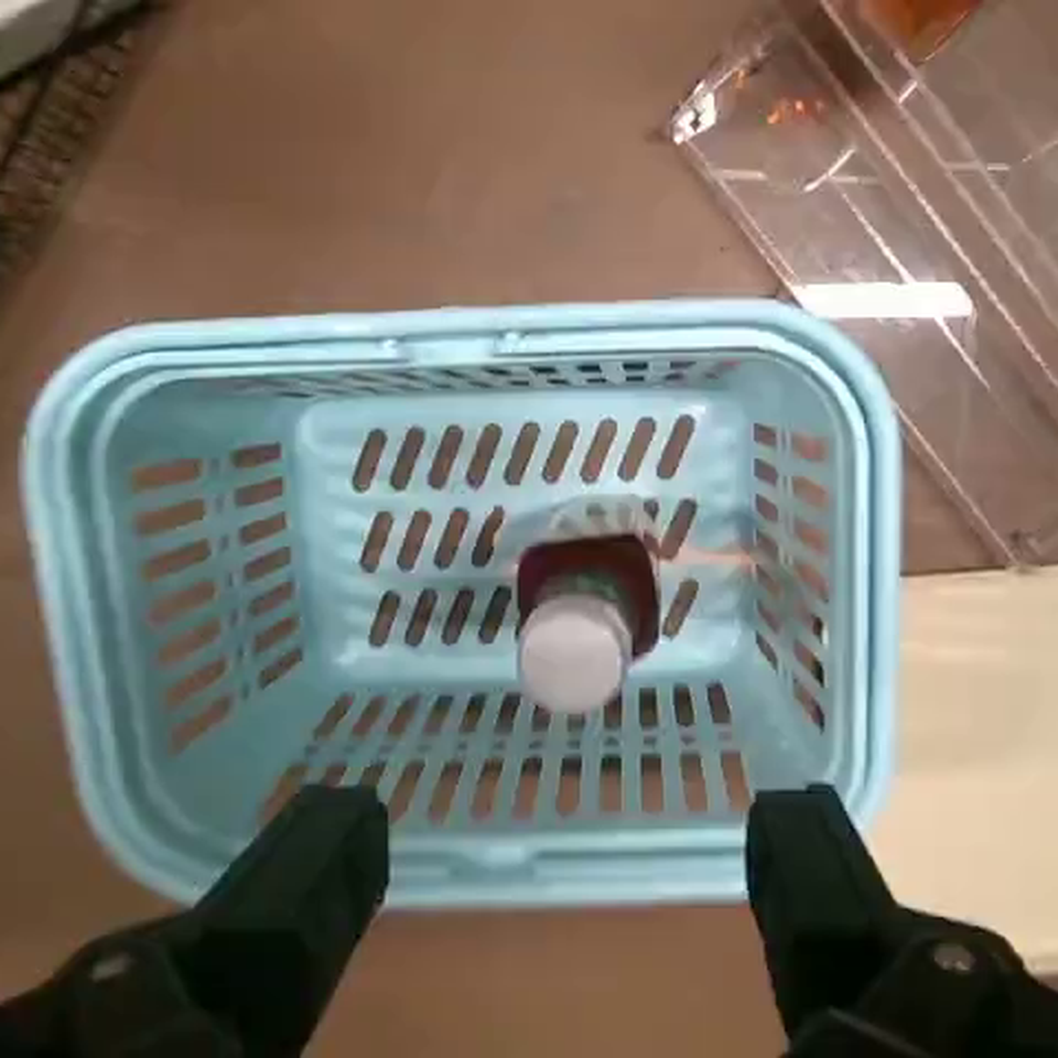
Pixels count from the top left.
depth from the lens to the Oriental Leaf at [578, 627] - 0.297 m.
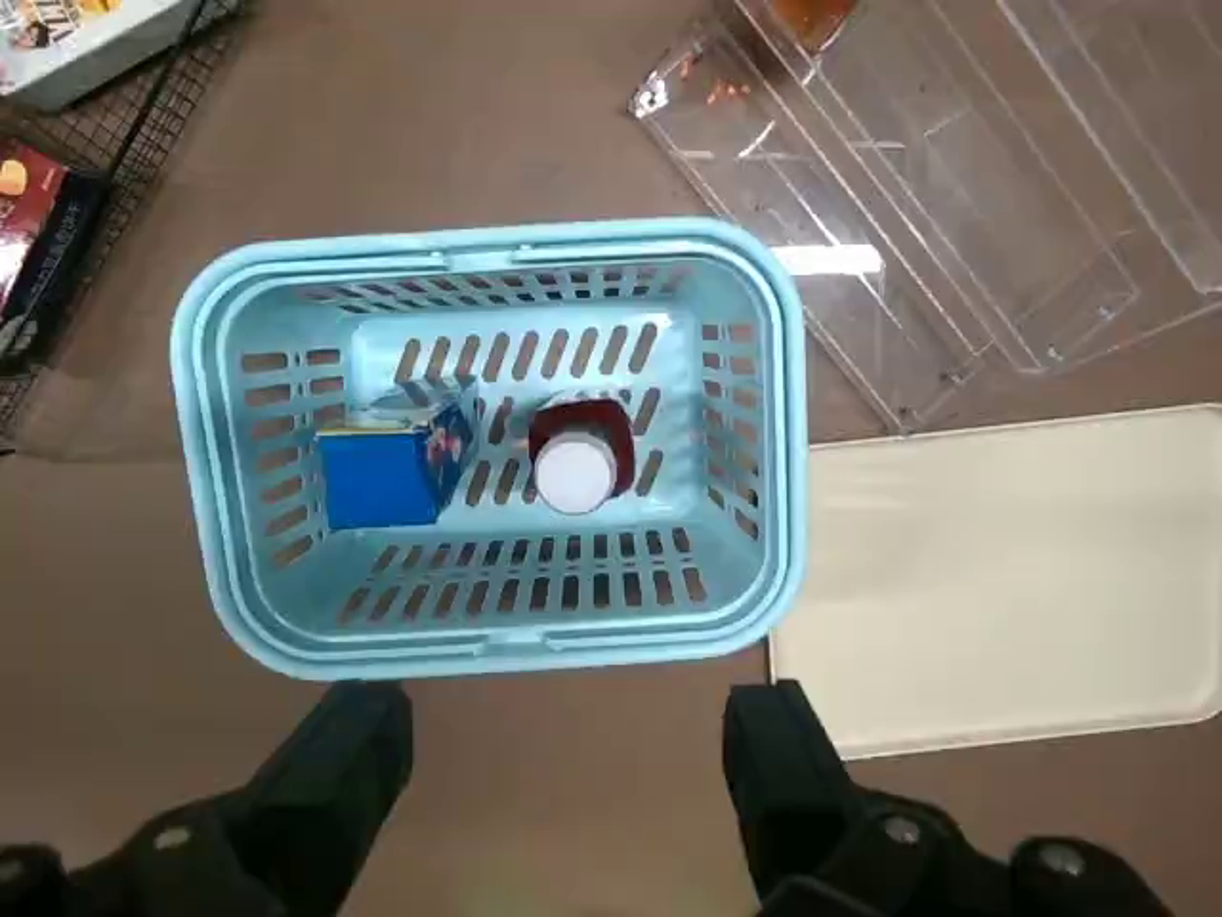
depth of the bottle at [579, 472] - 0.360 m.
